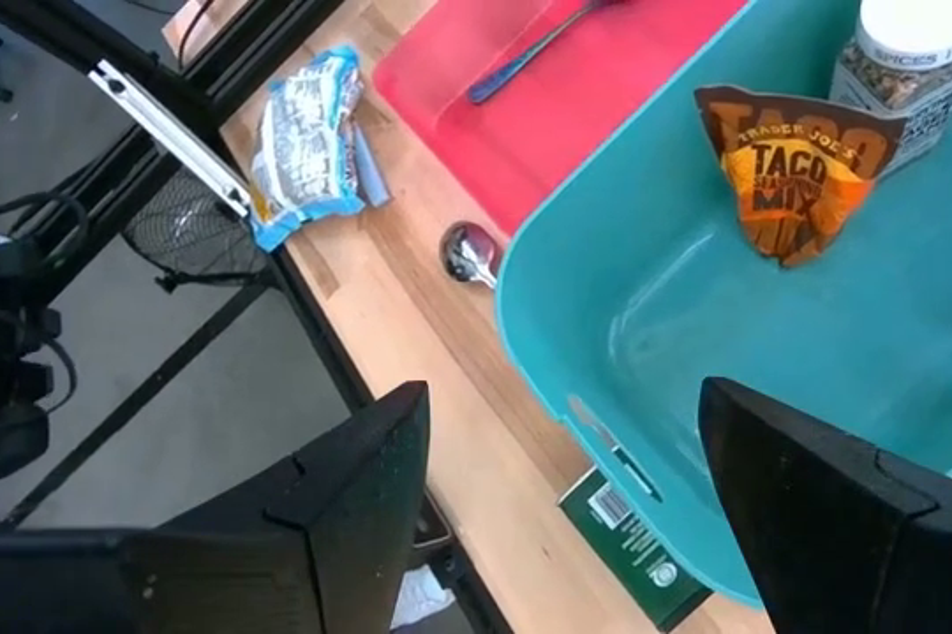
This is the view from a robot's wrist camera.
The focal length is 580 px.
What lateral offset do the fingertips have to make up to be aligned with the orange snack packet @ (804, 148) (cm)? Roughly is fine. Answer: It's 11 centimeters to the right.
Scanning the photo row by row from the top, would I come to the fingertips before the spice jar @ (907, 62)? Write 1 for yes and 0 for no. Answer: 0.
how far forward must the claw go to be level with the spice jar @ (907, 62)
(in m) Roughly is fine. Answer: Estimated 0.16 meters.
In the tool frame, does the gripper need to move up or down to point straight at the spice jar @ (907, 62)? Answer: You'd move up.
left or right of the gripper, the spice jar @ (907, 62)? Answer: Pretty sure it's right.
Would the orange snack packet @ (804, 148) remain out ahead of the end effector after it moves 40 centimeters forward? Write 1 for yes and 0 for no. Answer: 0
